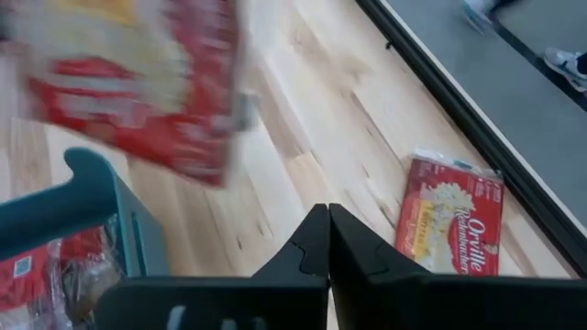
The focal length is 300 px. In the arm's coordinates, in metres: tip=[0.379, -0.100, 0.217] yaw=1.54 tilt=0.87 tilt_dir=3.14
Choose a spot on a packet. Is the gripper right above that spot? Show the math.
Packet: pixel (449, 225)
Where the gripper would land: (314, 292)
Offset right in the picture ≈ 0.146 m
Offset up in the picture ≈ 0.065 m
Picture right, in the arm's axes = (cos(yaw), sin(yaw)) = (cos(1.54), sin(1.54)) = (0.031, 1.000)
Picture up, in the arm's axes = (-sin(yaw), cos(yaw)) = (-1.000, 0.031)
Move = offset right × picture right + offset up × picture up = 0.146 × (0.031, 1.000) + 0.065 × (-1.000, 0.031) = (-0.060, 0.148) m
Target = tip + move = (0.379, -0.100) + (-0.060, 0.148) = (0.319, 0.048) m
Length of the move = √((-0.060)² + 0.148²) = 0.160 m
Lined up (within 0.02 m)? 0.160 ≥ 0.02, so no
